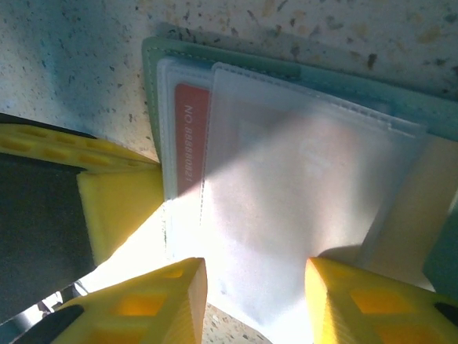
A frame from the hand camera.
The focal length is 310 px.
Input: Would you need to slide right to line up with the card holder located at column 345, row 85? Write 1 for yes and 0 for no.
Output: 1
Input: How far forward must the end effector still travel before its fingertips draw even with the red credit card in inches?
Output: 1 inch
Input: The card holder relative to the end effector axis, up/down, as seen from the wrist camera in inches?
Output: up by 2 inches
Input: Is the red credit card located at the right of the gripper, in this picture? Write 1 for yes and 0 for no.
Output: 0
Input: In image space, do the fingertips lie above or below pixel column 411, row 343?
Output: above
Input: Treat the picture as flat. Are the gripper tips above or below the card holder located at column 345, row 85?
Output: below
